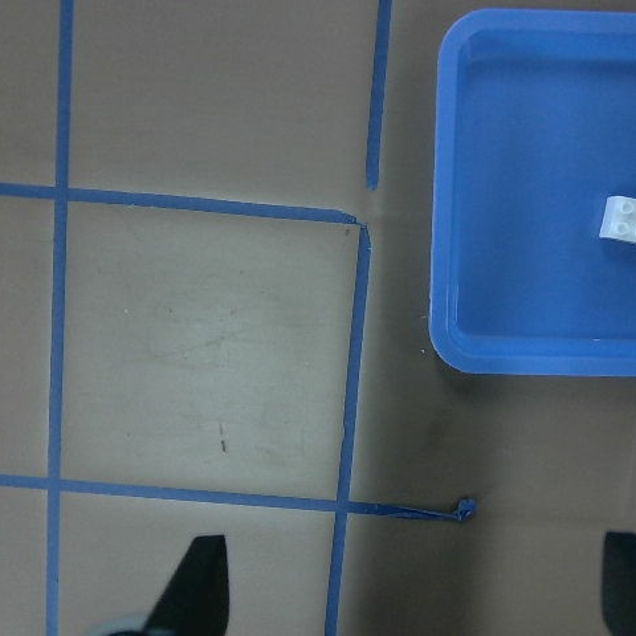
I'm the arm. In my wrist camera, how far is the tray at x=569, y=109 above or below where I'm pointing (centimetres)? Move 18.3 cm up.
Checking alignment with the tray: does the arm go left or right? Hmm, right.
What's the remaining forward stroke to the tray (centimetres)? 33.6 cm from the fingertips.
